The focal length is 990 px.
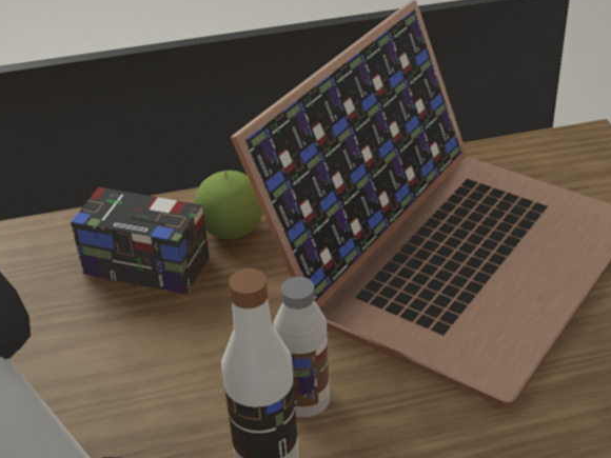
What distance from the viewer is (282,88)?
4.693 feet

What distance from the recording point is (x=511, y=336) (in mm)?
1036

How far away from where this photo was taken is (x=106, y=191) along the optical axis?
115.7 cm

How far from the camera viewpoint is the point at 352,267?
112.5 centimetres

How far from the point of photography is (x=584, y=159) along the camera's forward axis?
1.300m

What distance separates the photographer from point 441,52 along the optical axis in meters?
1.453

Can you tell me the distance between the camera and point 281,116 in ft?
3.403

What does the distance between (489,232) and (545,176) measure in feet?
0.511

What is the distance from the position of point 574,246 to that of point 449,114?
0.244 m

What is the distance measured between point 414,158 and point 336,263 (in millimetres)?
192

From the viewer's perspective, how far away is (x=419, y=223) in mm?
1191

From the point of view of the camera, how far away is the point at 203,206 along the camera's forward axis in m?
1.162

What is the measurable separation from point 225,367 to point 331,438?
0.173m

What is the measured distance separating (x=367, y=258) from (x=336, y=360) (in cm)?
15.4

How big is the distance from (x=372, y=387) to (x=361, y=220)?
0.707 feet

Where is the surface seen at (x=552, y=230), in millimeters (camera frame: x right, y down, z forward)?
(293, 1, 1170)

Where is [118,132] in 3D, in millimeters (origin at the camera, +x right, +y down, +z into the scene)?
(-265, -137, 1413)

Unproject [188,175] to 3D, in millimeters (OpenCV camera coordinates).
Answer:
(-175, -80, 1484)
